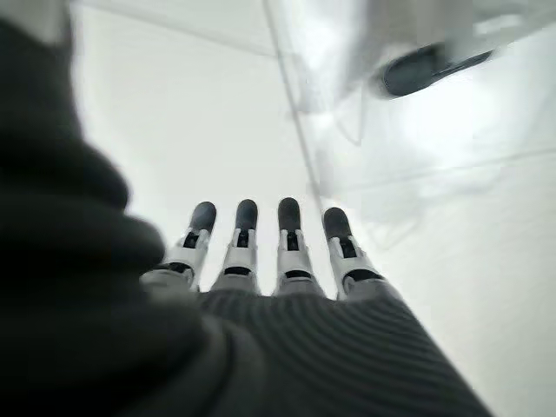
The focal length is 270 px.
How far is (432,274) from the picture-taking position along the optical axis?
0.552m

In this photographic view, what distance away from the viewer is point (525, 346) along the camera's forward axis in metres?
0.511

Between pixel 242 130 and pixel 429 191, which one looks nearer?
pixel 242 130

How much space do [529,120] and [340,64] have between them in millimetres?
308

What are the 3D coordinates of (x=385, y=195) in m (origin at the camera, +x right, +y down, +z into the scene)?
(0.253, 0.005, 0.553)

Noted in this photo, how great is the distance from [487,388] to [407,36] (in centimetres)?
69.9

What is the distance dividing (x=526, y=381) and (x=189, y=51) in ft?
2.629

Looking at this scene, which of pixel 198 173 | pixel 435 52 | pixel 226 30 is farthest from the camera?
pixel 435 52

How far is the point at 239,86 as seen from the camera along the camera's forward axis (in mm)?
321

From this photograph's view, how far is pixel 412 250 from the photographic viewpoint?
21.94 inches

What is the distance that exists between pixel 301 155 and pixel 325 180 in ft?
0.362

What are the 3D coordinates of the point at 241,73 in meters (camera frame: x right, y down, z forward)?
(-0.023, -0.142, 0.328)

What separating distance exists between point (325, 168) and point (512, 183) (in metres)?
0.299

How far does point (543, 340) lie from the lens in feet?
1.627

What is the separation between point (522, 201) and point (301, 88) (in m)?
0.413

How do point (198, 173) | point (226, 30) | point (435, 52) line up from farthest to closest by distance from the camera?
point (435, 52) > point (226, 30) > point (198, 173)

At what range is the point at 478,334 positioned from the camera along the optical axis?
542mm

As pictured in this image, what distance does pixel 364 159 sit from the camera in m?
0.553

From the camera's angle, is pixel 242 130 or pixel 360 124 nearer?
pixel 242 130

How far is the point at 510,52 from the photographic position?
0.419 meters

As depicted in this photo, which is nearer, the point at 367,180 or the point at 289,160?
the point at 289,160

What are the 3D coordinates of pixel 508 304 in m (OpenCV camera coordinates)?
(0.452, 0.204, 0.507)

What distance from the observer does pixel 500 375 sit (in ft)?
1.781
